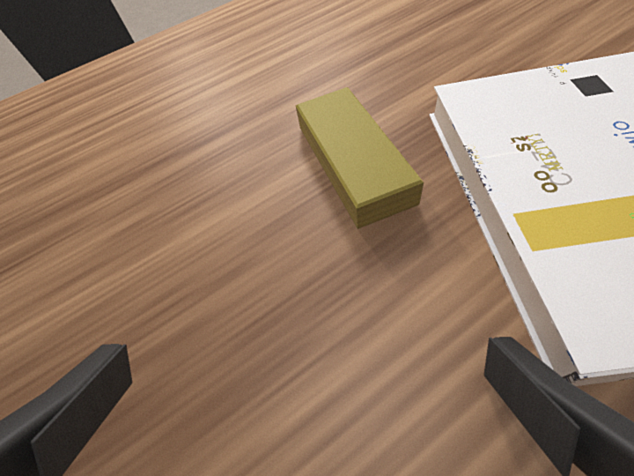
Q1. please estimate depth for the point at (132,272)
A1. 0.147 m, roughly.

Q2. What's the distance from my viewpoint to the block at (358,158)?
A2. Approximately 0.145 m.

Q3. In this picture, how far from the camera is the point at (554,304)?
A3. Maybe 0.101 m.

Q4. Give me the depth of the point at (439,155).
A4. The depth is 0.162 m.

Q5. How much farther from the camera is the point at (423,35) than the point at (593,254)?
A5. The point at (423,35) sits 0.114 m further back.

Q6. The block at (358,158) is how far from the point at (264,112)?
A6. Just about 0.082 m.

